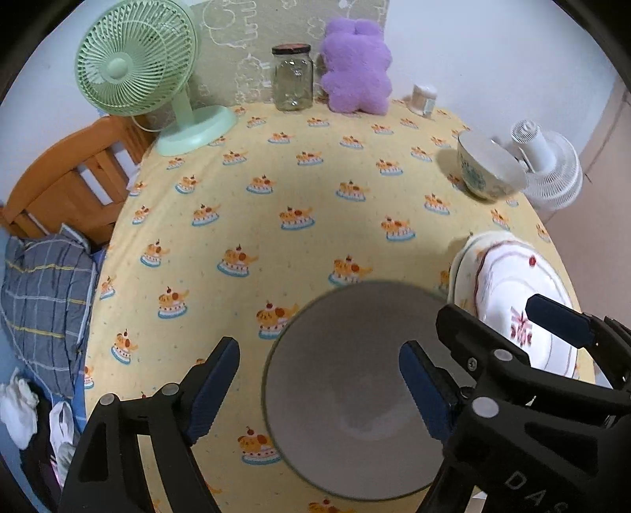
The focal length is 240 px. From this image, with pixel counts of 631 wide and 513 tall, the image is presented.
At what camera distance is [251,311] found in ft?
0.717

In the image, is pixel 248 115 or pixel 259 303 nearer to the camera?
pixel 259 303

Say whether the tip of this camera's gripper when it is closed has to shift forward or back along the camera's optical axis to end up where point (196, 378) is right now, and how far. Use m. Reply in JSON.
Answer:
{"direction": "back", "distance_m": 0.054}

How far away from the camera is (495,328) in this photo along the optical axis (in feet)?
0.598

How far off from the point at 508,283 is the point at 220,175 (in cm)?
39.1

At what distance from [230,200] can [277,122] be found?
0.691 ft

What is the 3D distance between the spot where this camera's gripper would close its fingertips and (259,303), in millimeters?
108

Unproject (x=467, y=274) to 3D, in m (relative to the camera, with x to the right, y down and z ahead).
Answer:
(0.136, -0.001, 0.191)

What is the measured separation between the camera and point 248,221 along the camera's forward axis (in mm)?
267

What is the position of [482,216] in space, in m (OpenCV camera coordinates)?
(0.233, -0.083, 0.281)

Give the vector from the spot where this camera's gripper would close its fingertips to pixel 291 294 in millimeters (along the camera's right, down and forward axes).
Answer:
(-25, -17, 97)

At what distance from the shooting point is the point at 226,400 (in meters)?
0.181

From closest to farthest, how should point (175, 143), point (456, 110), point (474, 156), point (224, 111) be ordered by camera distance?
point (474, 156) → point (175, 143) → point (224, 111) → point (456, 110)

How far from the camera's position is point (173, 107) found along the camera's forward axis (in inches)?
12.01

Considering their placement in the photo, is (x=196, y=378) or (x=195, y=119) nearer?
(x=196, y=378)

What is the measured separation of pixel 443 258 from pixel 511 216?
0.189 meters

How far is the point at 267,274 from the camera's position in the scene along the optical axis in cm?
23.7

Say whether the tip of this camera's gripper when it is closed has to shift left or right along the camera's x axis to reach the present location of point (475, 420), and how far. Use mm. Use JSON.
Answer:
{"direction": "right", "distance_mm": 37}

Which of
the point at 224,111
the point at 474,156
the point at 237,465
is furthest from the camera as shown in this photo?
the point at 224,111

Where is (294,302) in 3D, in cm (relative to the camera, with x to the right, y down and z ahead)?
(-2.2, 2.5, 22.4)

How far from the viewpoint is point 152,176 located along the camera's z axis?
0.313 meters

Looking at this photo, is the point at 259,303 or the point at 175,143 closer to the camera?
the point at 259,303

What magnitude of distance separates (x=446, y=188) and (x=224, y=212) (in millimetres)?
306

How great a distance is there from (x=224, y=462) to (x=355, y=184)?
340 mm

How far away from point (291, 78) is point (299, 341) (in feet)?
1.437

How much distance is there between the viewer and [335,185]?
0.295m

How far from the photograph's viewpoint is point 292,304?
0.733ft
